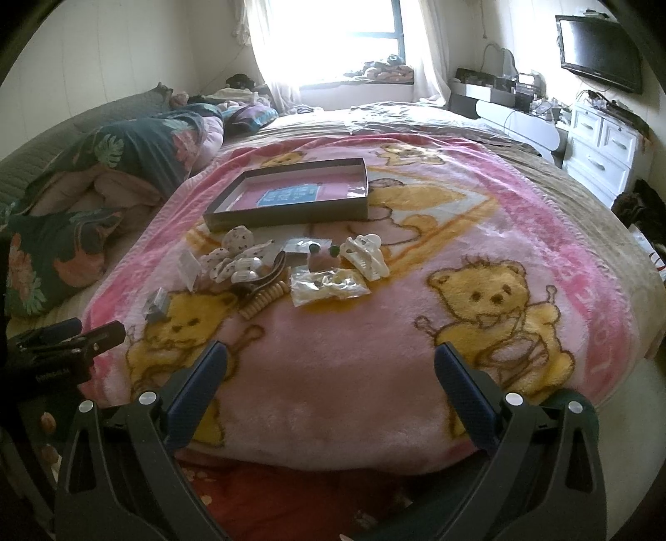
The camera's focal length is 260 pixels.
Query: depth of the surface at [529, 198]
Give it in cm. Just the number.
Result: 41.5
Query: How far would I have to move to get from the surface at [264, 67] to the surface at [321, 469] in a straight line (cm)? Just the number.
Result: 309.9
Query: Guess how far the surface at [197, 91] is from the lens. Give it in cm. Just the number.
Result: 204.4
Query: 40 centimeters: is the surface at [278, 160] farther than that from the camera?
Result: Yes.
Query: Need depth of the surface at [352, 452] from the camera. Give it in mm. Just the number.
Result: 187
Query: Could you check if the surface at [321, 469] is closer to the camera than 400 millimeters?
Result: Yes.
